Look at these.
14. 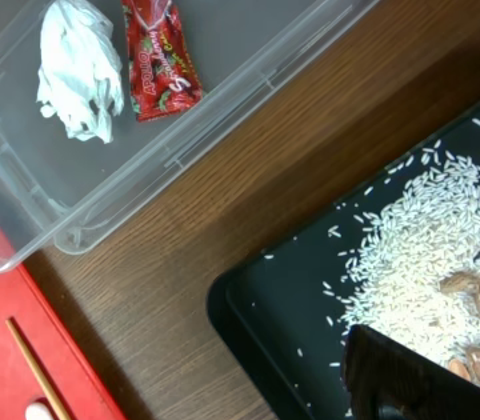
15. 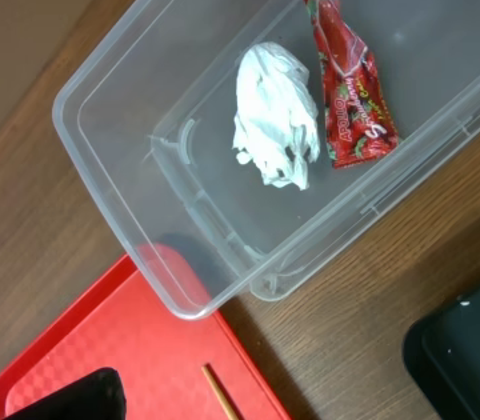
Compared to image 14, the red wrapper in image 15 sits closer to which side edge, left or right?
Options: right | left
right
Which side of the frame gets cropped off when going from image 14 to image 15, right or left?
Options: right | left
right
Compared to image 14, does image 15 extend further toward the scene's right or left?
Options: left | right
left
